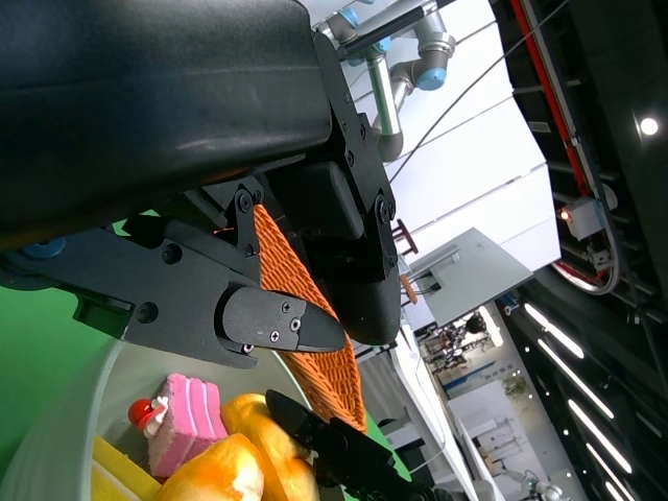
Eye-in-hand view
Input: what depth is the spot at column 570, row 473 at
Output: Around 565 cm.
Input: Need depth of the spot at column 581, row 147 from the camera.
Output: That's 419 cm.
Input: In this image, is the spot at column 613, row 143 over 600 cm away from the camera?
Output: No
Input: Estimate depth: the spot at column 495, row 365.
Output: 568 cm from the camera.
